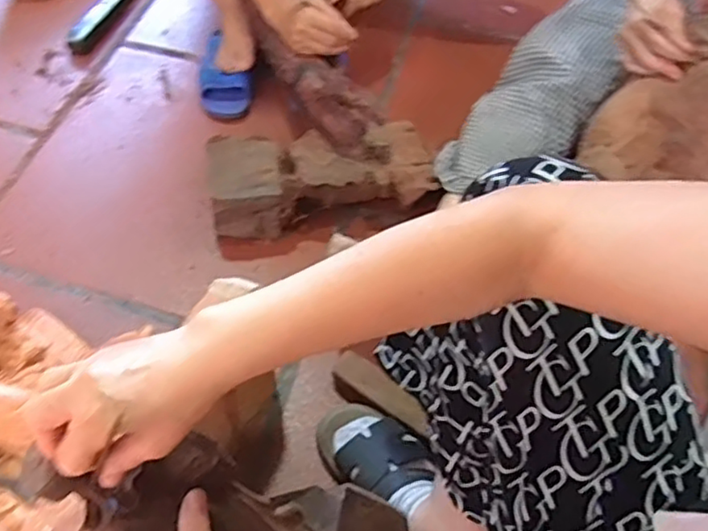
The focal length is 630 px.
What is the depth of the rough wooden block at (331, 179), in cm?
93.6
